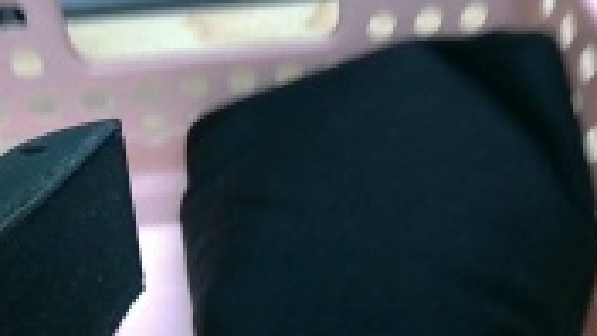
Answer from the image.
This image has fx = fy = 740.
Estimate the real-world distance between point x=306, y=174 and point x=290, y=161. -> 10mm
Is point x=561, y=181 nearer than 300mm to the camera or not? Return a boolean. -> true
Distance of point x=106, y=66 from the lens? -> 233mm
In this image, is point x=340, y=154 over 300mm away from the camera? Return a boolean. -> false
Which is nearer in depth, point x=290, y=161 or point x=364, y=235? -> point x=364, y=235
Let me know the depth of point x=25, y=5. -> 215mm
Check: point x=306, y=174 nearer than 80mm to camera? Return a boolean. -> false
